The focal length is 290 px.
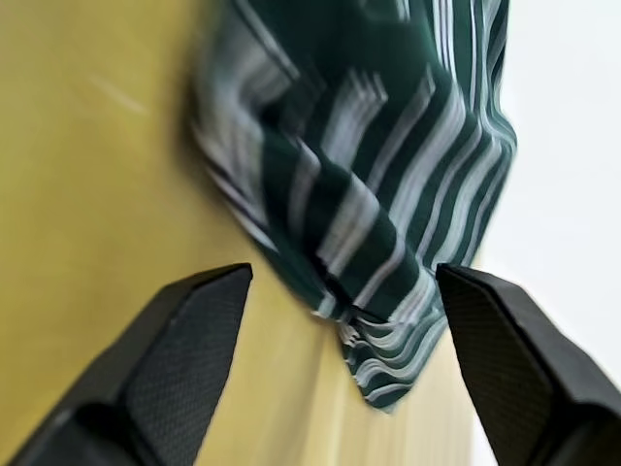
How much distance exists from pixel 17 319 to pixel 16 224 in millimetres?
23

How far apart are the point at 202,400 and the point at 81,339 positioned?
43 mm

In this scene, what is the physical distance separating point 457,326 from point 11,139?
0.401ft

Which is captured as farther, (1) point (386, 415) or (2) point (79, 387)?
(1) point (386, 415)

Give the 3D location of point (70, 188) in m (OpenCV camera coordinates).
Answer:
(-0.065, -0.016, 0.078)

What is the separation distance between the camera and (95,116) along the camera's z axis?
0.270 ft

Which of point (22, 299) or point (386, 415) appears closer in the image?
point (22, 299)

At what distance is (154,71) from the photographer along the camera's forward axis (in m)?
0.091

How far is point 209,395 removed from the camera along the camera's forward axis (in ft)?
0.234

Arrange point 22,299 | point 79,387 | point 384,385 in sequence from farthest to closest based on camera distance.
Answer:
point 384,385
point 22,299
point 79,387

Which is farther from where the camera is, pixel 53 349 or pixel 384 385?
pixel 384 385

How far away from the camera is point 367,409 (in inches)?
8.97

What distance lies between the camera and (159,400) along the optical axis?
0.181 feet

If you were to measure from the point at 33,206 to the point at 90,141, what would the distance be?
23 mm

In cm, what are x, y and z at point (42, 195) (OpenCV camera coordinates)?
(-6.9, -1.3, 7.3)

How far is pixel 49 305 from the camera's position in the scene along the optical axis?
0.076 metres

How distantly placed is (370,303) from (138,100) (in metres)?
0.131

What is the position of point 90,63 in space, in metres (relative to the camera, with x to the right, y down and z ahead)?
(-0.062, -0.050, 0.080)

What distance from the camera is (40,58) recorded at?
0.071 metres

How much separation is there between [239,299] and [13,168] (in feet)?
0.205

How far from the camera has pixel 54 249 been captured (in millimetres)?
76

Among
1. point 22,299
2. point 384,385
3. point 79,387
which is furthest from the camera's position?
point 384,385

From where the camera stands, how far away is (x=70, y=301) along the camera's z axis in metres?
0.080
